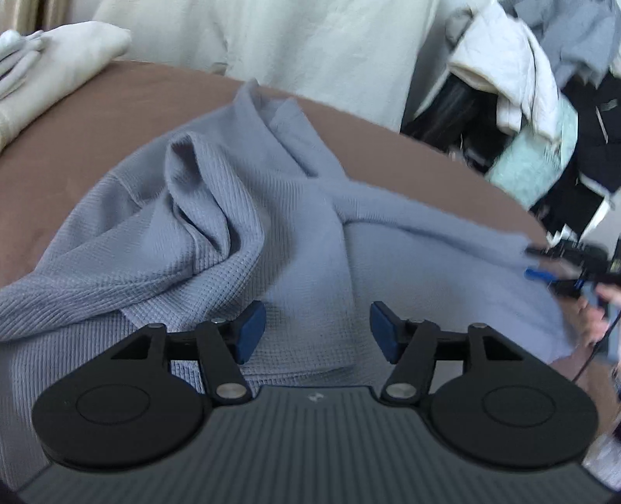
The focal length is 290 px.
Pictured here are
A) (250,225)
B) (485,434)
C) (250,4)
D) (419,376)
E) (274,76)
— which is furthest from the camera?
(274,76)

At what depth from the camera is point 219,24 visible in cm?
44.4

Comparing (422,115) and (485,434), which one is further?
(422,115)

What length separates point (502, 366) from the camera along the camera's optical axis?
6.3cm

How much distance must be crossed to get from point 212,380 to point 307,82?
2.245ft

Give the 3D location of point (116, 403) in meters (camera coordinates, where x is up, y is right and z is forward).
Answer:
(-0.036, -0.046, 0.047)

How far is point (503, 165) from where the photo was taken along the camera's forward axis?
2.838 feet

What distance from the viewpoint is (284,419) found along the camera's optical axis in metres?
0.052

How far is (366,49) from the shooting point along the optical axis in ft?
1.910

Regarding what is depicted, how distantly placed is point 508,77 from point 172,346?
908 mm

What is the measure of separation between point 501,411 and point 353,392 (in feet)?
0.118

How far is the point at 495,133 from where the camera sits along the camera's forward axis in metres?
0.853

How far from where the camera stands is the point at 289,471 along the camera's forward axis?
3.9cm

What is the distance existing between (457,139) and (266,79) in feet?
2.189

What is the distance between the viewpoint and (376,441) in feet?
0.150

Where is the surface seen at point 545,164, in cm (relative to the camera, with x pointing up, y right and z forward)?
(30.1, 82.3, 75.9)
